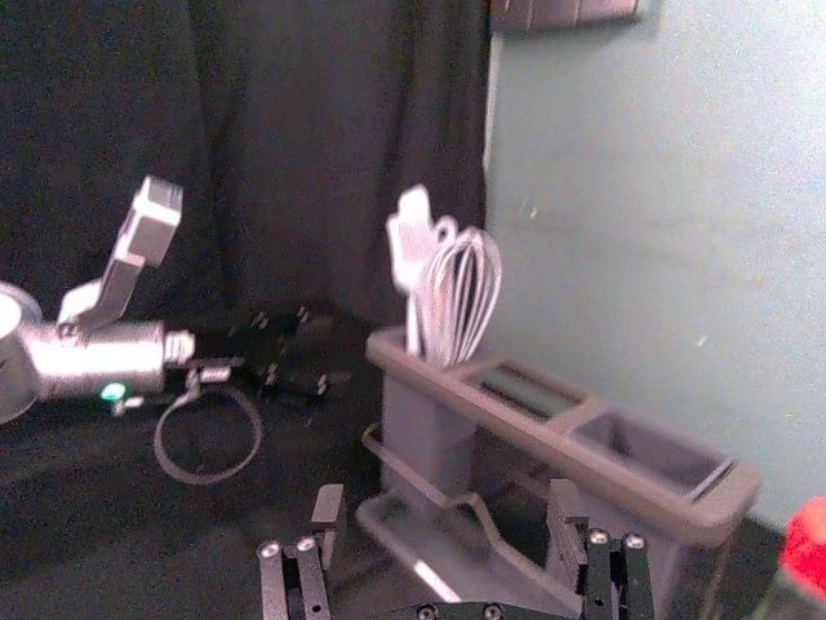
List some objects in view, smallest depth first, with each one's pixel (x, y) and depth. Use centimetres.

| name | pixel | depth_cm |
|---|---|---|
| gray utensil holder | [451, 435] | 34.6 |
| black curtain | [291, 131] | 81.1 |

